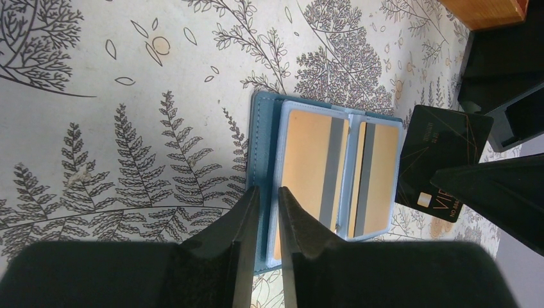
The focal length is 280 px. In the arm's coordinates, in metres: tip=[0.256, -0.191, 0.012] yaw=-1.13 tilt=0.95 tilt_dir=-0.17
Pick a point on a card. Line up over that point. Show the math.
Card: pixel (448, 133)
Going straight down, the gripper lands at: (266, 190)
Error right in the image: about 0.148 m
Error up in the image: about 0.028 m
Image right, in the arm's axes = (cos(yaw), sin(yaw)) = (cos(-1.13), sin(-1.13)) = (0.427, -0.904)
Image up, in the arm's axes = (-sin(yaw), cos(yaw)) = (0.904, 0.427)
Move = error right * image right + error up * image up = 0.148 * (0.427, -0.904) + 0.028 * (0.904, 0.427) = (0.089, -0.122) m
Goal = tip + move = (0.256, -0.191) + (0.089, -0.122) = (0.345, -0.313) m
Length of the move = sqrt(0.089^2 + (-0.122)^2) = 0.151 m
Lined up before the move (within 0.02 m)? 0.151 >= 0.02, so no
